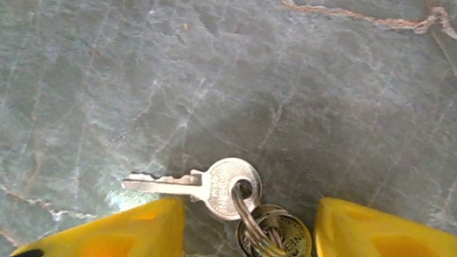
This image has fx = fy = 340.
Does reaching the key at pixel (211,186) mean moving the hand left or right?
Left.
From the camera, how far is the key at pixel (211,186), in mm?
95mm.
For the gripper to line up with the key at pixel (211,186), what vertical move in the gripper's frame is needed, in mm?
Up: 5mm.
